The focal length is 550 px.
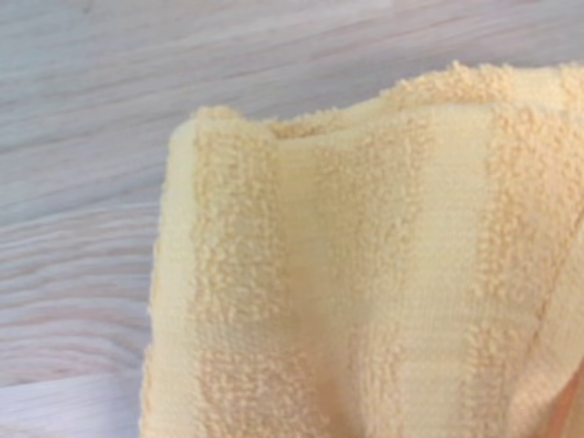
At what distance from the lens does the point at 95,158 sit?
0.18 m

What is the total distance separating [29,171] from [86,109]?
2.8 centimetres

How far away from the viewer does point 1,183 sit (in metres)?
0.18

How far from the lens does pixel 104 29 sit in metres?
0.18

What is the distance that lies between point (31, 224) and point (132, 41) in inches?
2.69

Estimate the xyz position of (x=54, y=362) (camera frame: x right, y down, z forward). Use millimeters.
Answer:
(-75, 43, 170)

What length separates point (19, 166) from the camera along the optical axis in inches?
7.14

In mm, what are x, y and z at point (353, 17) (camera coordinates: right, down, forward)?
(17, -66, 177)

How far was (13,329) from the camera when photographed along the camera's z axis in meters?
0.17

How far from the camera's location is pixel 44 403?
168 mm

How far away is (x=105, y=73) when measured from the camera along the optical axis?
0.18m

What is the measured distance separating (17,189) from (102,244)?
0.116 feet

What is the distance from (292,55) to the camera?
0.18m

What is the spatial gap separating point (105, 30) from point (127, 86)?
21 mm

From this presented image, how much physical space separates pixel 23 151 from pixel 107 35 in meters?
0.05

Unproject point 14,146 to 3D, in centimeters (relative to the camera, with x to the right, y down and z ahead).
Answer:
(-9.4, -2.5, 18.2)

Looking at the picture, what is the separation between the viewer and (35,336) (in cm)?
17.1
